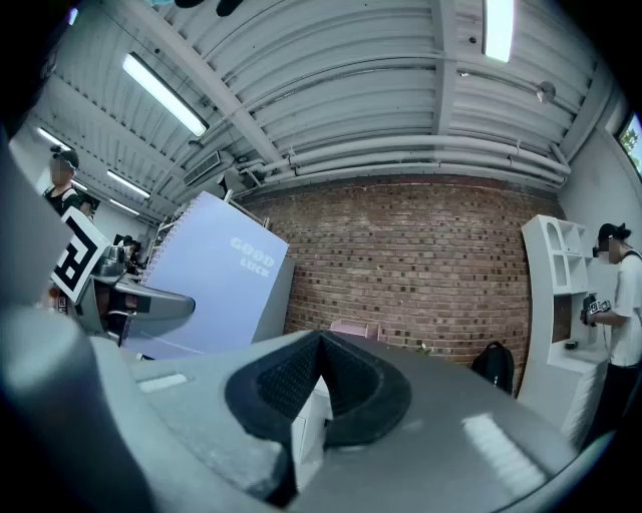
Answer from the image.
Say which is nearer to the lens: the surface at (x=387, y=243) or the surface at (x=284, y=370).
surface at (x=284, y=370)
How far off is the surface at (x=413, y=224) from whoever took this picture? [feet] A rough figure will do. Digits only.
4
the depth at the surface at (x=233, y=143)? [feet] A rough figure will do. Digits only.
5
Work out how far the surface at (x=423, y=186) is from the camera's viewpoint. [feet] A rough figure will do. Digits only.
4
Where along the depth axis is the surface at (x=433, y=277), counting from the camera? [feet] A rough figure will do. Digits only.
3
